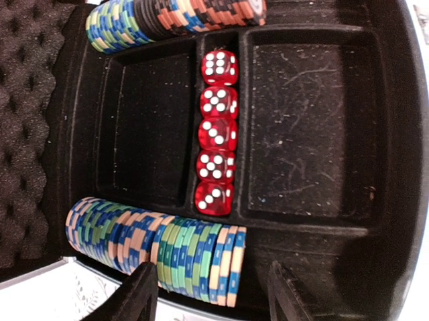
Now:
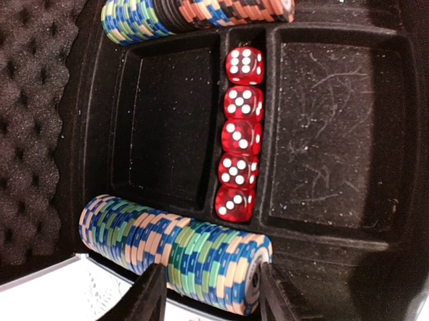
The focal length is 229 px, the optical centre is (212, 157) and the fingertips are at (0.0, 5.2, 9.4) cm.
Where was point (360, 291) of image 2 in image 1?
[345, 280]
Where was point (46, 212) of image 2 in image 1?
[34, 216]
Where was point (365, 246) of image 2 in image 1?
[344, 232]
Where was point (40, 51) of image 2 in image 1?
[28, 59]
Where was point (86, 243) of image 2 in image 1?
[72, 244]
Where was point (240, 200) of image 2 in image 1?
[218, 194]
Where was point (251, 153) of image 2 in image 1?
[227, 148]
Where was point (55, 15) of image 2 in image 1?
[43, 24]
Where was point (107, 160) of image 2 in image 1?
[92, 164]
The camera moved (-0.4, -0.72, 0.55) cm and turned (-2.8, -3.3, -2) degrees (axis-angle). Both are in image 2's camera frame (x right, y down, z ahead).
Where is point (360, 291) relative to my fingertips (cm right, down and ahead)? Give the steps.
In image 1: (345, 280)
Lens distortion: too large to triangulate
Estimated depth ~ 8.4 cm
Right of the camera ~ 7.4 cm
Down from the camera ~ 6.7 cm
Offset = (right, down, depth) - fingertips = (7.4, 6.7, 8.4) - (0.0, 5.2, 9.4) = (7.4, 1.5, -1.0) cm
Between the fingers? no
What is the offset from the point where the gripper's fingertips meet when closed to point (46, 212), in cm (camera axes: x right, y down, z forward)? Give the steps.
In image 1: (34, 216)
Lens distortion: significant, but it mostly cancels in the depth
Corrected for the turn = (34, 216) rotated by (2.8, 3.3, 2) degrees = (54, 196)
Disparity in y = 196 - 212 = -16 px
Pixels from centre = 196 - 157 = 39 px
Depth = (focal length * move down - pixels from centre * move ahead) / disparity = (229 * (-0.72) - 39 * 0.55) / (-16) = (-164.88 - 21.45) / (-16) = -186.33 / (-16) = 11.6 cm
Right of the camera ~ -10.5 cm
Down from the camera ~ 3.5 cm
Offset = (right, down, depth) - fingertips = (-10.5, 3.5, 11.6) - (0.0, 5.2, 9.4) = (-10.5, -1.7, 2.2) cm
Between the fingers? no
